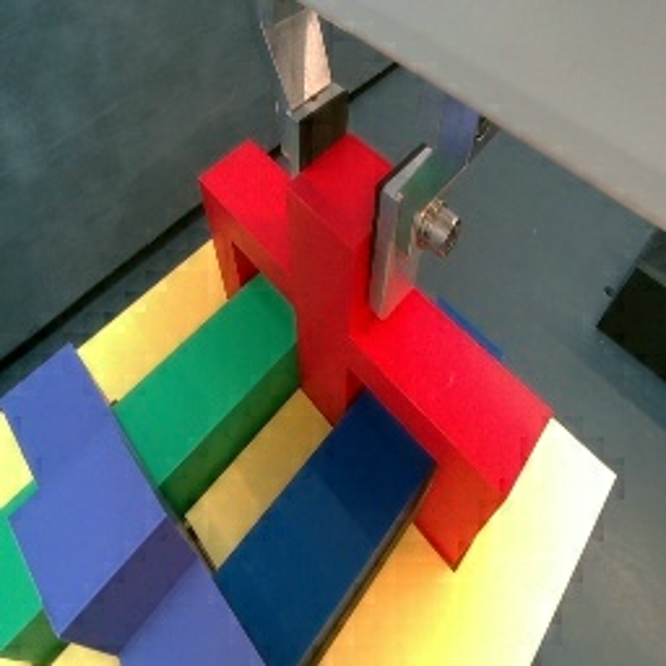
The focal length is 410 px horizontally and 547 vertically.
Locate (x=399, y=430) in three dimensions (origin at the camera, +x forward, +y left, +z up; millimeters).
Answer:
(168, -31, -29)

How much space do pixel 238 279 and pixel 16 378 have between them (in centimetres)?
18.2

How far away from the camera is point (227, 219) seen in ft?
0.57

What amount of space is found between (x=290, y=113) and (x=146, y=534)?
9.8cm

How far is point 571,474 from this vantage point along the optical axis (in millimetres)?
188

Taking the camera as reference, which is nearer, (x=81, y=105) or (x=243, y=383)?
(x=243, y=383)

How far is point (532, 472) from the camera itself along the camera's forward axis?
0.619 feet

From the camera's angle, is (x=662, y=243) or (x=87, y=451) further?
(x=662, y=243)

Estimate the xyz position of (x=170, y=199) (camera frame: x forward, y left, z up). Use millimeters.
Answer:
(324, 123, 82)

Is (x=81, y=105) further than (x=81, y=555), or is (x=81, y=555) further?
(x=81, y=105)

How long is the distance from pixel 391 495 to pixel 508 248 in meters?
0.23

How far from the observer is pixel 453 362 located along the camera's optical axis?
0.14 m

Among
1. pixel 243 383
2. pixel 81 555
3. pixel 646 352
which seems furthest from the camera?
pixel 646 352

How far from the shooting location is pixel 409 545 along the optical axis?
0.576ft

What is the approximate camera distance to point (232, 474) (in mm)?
188

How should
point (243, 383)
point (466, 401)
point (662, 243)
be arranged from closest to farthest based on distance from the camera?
point (466, 401) → point (243, 383) → point (662, 243)

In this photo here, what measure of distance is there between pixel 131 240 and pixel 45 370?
0.538ft

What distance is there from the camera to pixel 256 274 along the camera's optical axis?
8.23 inches

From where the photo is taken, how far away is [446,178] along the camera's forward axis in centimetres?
10.9

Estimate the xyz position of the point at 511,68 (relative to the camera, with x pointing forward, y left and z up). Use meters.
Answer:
(0.063, -0.029, 0.031)

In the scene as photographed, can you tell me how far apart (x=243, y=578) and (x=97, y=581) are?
0.05 metres

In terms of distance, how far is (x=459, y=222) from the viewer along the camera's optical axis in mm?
112

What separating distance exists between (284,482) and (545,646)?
14.8 cm
